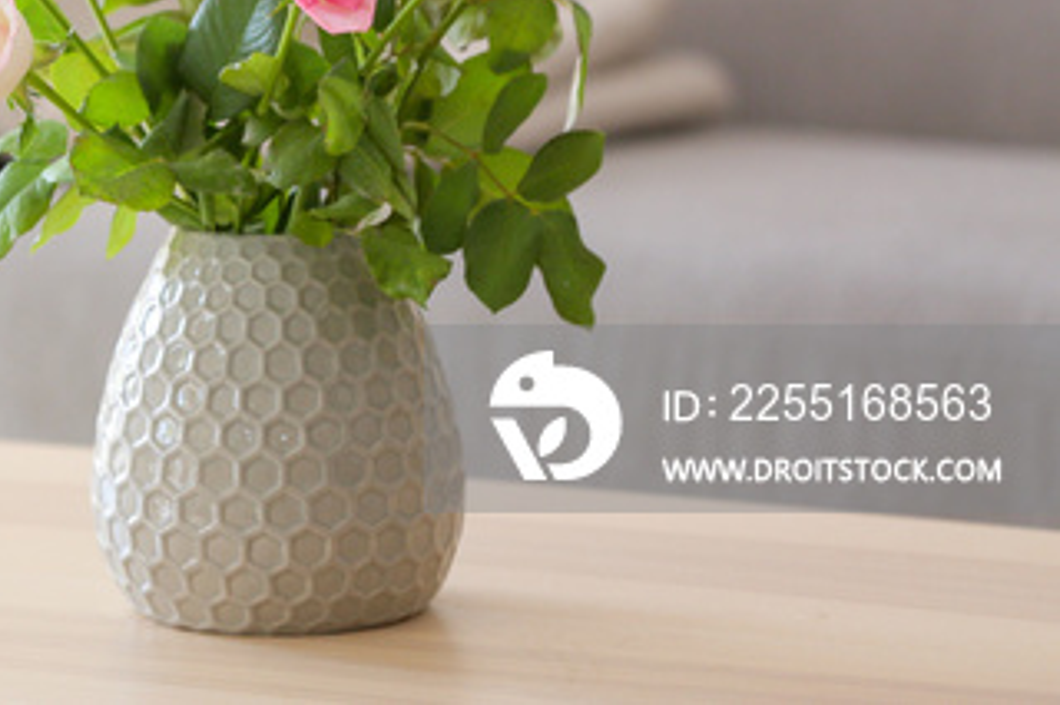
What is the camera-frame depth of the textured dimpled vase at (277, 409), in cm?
245.3
